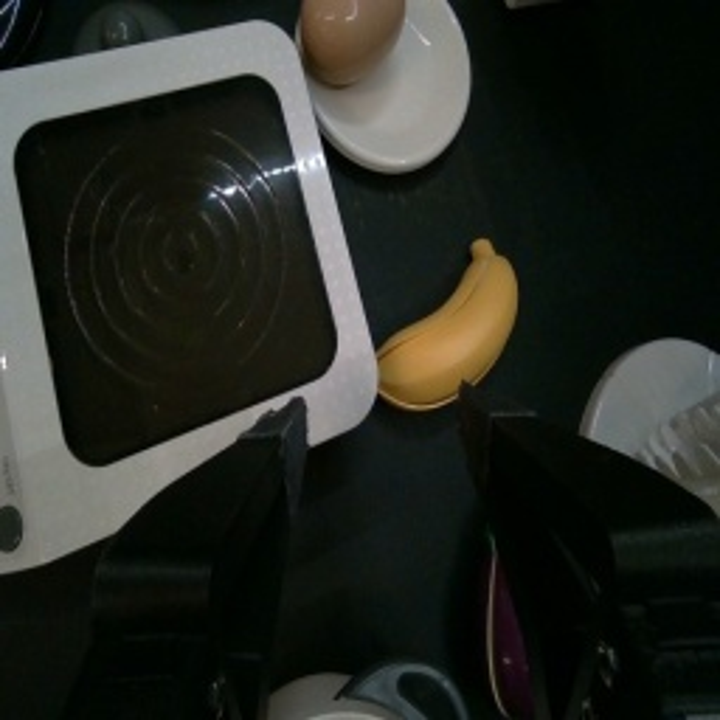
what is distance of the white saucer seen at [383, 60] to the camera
The distance from the camera to the white saucer seen at [383, 60] is 0.230 m.

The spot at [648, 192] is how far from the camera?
The z-distance from the camera to the spot at [648, 192] is 0.281 m.

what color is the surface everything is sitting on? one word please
black

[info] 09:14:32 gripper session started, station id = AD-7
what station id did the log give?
the station id in the log is AD-7.

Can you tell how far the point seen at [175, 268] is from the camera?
The camera sees the point seen at [175, 268] at a depth of 0.187 m.

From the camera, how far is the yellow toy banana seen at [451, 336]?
From the look of it, the yellow toy banana seen at [451, 336] is 0.216 m from the camera.

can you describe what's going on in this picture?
a dark gripper is reaching over a dark surface with kitchen-type items on it. there's a white-framed cooktop-like device with rings on its dark panel, a yellow banana that looks like a toy, and a brown egg on a white dish. another pale dish sits off to the right, and something purple is partly hidden behind the gripper.

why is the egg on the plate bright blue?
it's not blue, it's brown

